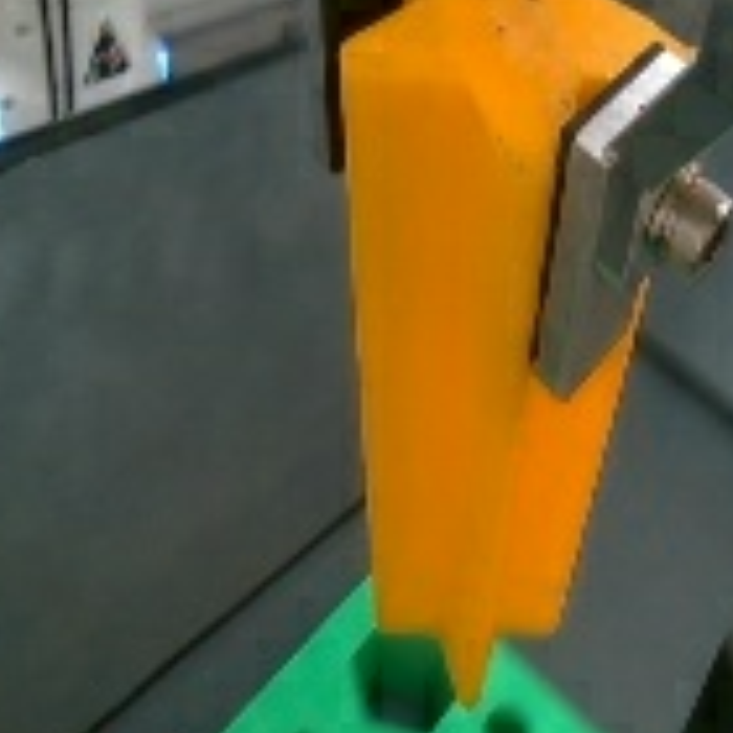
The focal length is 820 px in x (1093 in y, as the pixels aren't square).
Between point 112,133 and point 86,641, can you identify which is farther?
point 112,133

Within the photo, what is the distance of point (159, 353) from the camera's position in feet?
1.476

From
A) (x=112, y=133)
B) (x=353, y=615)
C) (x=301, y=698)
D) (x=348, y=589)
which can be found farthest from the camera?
(x=348, y=589)

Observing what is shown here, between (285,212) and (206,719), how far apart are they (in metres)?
0.224

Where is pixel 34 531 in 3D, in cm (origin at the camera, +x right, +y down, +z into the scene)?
(-16.1, 6.1, 40.4)

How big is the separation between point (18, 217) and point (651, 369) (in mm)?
456

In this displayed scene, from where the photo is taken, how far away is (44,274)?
42.0 centimetres

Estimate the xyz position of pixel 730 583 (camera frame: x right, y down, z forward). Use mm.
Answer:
(232, 104, 506)

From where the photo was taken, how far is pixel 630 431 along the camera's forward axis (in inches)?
23.09

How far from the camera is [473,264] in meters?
0.136

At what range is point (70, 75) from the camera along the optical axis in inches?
23.36

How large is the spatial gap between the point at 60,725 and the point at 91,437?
0.351 feet

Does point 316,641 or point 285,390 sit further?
point 285,390

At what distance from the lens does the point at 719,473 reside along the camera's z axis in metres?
0.567

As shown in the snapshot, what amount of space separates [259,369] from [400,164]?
0.358 metres

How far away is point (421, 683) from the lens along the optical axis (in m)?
0.431

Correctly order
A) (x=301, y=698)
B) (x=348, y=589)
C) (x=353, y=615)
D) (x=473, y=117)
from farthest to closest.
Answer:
(x=348, y=589) → (x=353, y=615) → (x=301, y=698) → (x=473, y=117)

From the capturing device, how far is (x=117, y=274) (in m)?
0.441

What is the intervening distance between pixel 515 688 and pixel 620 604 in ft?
0.426

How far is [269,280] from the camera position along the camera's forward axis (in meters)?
0.492

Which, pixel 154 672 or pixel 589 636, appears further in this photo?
pixel 589 636

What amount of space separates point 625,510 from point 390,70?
0.461 metres

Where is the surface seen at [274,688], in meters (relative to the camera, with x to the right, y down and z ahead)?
(-0.042, 0.113, 0.382)
